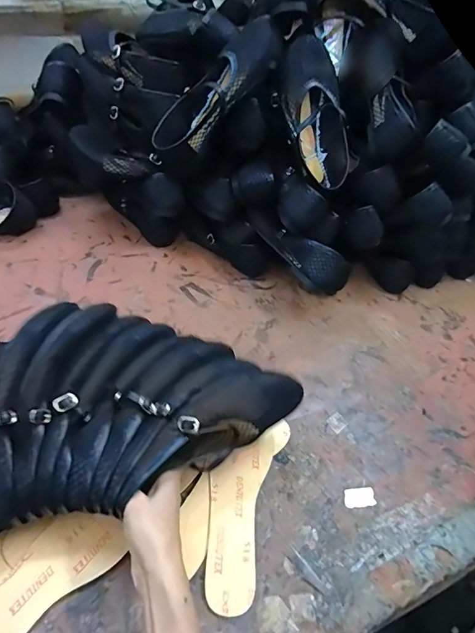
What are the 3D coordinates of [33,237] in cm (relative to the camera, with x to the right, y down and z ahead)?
(-36.2, -14.1, 69.8)

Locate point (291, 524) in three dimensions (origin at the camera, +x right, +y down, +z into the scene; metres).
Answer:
(0.063, 0.240, 0.455)

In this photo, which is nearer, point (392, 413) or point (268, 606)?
point (268, 606)

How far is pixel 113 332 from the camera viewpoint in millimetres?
442

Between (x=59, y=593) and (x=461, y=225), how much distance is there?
29.78 inches

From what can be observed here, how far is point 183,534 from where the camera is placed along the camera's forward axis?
418 millimetres

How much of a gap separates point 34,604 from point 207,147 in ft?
2.003

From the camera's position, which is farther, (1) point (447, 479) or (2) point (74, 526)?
(1) point (447, 479)

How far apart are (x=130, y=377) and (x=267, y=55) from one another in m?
0.492

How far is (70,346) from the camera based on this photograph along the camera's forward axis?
41.1 centimetres

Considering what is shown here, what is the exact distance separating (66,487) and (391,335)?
0.536 meters

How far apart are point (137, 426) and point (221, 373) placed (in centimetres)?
11.2

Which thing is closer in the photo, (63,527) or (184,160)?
(63,527)

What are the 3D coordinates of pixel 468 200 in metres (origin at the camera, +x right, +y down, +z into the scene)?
(0.392, -0.198, 0.670)

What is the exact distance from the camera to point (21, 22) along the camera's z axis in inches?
33.02

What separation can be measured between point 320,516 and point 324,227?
41.6 centimetres

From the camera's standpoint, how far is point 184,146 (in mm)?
623

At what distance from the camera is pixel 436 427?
1.857ft

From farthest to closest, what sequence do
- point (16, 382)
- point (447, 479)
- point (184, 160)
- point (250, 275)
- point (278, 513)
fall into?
point (250, 275) > point (184, 160) > point (447, 479) > point (278, 513) > point (16, 382)

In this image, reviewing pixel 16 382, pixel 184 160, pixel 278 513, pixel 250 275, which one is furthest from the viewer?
pixel 250 275

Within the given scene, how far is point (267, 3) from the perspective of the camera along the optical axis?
1.936ft

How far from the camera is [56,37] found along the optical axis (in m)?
0.884

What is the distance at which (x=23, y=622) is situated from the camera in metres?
0.361
